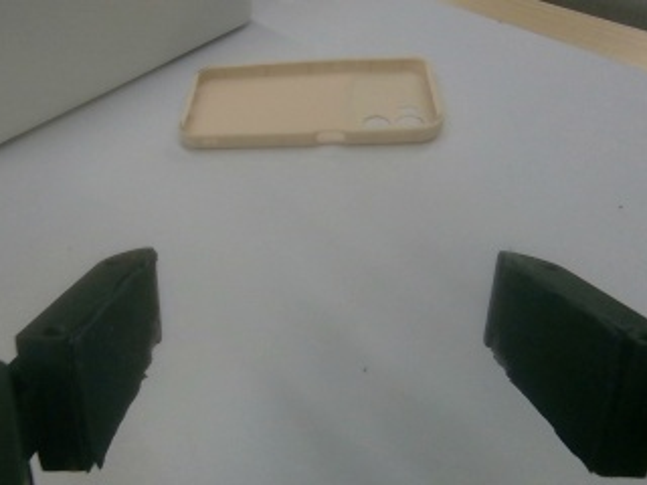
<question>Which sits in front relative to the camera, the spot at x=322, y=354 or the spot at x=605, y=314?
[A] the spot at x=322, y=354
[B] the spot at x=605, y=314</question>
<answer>[B]</answer>
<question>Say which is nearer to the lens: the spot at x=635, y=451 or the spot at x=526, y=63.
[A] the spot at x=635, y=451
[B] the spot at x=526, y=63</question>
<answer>[A]</answer>
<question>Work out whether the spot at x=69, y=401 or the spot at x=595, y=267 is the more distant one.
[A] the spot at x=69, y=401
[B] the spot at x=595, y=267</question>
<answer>[B]</answer>
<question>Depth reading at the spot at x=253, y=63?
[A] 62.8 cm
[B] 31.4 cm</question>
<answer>[B]</answer>
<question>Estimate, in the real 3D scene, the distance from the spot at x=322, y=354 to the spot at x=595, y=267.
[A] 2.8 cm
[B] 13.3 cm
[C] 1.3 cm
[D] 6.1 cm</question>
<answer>[B]</answer>
